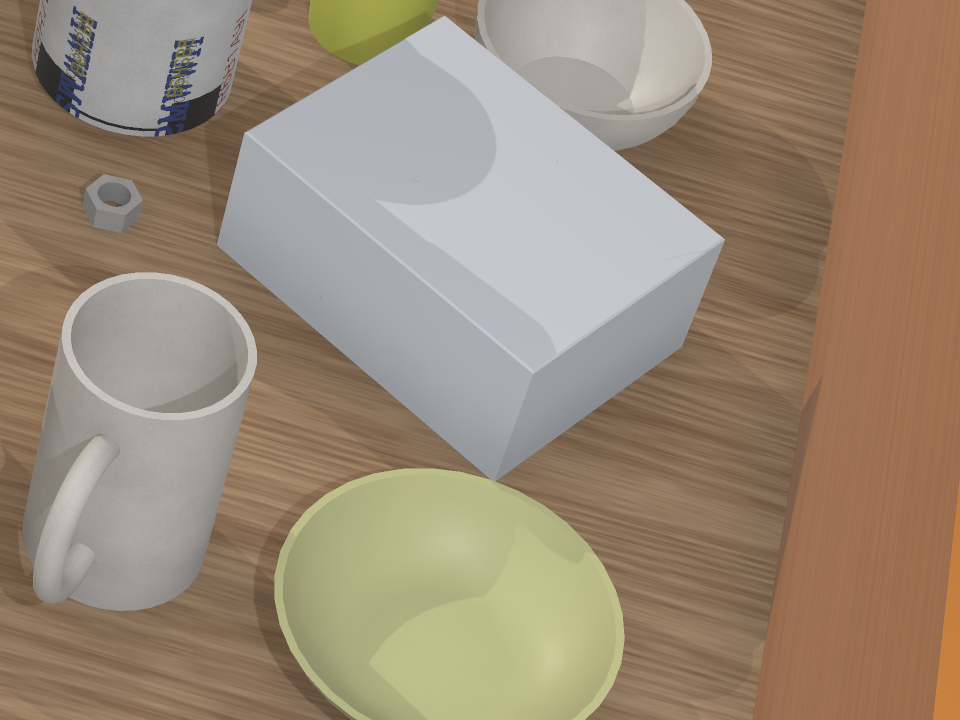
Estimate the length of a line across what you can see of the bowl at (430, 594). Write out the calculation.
True size ≈ 12.3 cm
Endpoints: (275, 594), (616, 594)
Size in the image = 616 - 275 = 341 px
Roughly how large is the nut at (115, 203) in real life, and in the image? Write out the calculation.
True size ≈ 2.2 cm
Endpoints: (84, 197), (140, 209)
Size in the image = sqrt((140 - 84)^2 + (209 - 197)^2) = 57 px
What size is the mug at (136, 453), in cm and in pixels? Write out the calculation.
True size ≈ 12.1 cm
Endpoints: (105, 608), (173, 275)
Size in the image = sqrt((173 - 105)^2 + (608 - 275)^2) = 340 px
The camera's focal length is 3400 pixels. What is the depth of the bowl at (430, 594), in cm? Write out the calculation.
Depth = focal length * true size / size in the image = 3400 * 12.3 / 341 = 122.6 cm
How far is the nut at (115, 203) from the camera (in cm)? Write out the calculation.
Depth = focal length * true size / size in the image = 3400 * 2.2 / 57 = 131.2 cm
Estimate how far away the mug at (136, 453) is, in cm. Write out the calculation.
Depth = focal length * true size / size in the image = 3400 * 12.1 / 340 = 121.0 cm
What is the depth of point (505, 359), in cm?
122.0
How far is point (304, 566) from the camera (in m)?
1.186
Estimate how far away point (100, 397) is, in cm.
110.6
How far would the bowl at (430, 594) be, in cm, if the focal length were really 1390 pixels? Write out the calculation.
Depth = focal length * true size / size in the image = 1390 * 12.3 / 341 = 50.1 cm
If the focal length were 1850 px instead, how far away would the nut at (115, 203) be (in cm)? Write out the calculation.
Depth = focal length * true size / size in the image = 1850 * 2.2 / 57 = 71.4 cm
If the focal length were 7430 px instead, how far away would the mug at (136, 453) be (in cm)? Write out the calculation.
Depth = focal length * true size / size in the image = 7430 * 12.1 / 340 = 264.4 cm
